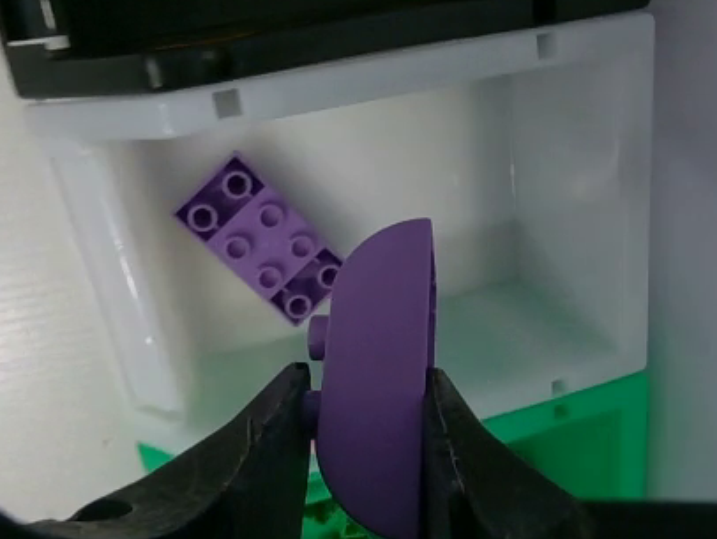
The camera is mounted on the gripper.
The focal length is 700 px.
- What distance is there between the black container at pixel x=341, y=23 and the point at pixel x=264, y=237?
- 9cm
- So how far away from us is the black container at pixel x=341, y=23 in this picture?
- 18cm
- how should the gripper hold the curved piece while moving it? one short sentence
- Keep a steady grip on its two opposite sides so it doesn't twist or slip.
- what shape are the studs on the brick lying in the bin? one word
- Round
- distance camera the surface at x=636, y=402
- 25cm
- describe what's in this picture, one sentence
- A black gripper holds a curved purple piece over a white bin with a studded purple brick inside, with a green container and a black object alongside.
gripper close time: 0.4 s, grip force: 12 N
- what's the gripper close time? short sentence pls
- The gripper close time is 0.4 s.
